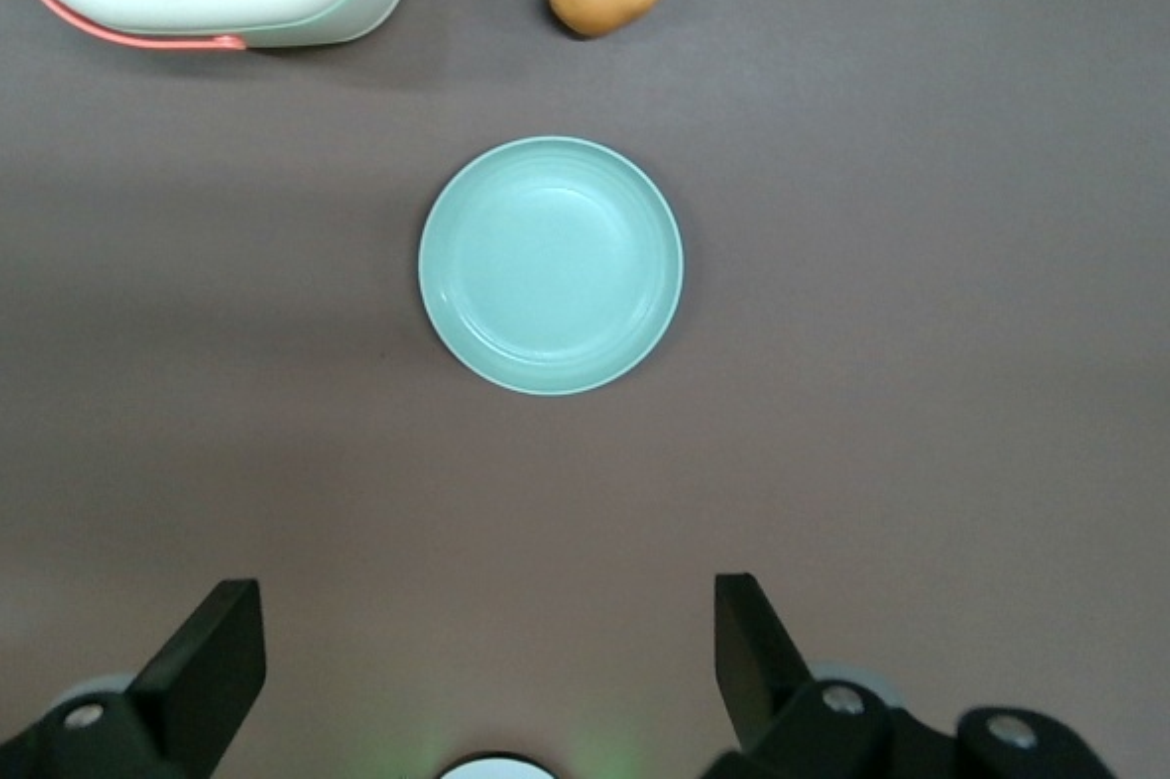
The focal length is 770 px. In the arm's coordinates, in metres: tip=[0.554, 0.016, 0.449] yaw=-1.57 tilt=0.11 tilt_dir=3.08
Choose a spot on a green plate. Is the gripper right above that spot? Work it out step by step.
Green plate: pixel (552, 262)
Where the gripper would land: (537, 234)
Gap right in the image ≈ 0.011 m
Gap up in the image ≈ -0.022 m
Image right, in the arm's axes = (cos(yaw), sin(yaw)) = (cos(-1.57), sin(-1.57)) = (0.001, -1.000)
Image up, in the arm's axes = (-sin(yaw), cos(yaw)) = (1.000, 0.001)
Move = gap right * image right + gap up * image up = 0.011 * (0.001, -1.000) + (-0.022) * (1.000, 0.001) = (-0.022, -0.011) m
Target = tip + move = (0.554, 0.016) + (-0.022, -0.011) = (0.532, 0.005) m
Distance to move = sqrt((-0.022)^2 + (-0.011)^2) = 0.025 m
Lined up (within 0.02 m)? 0.025 >= 0.02, so no
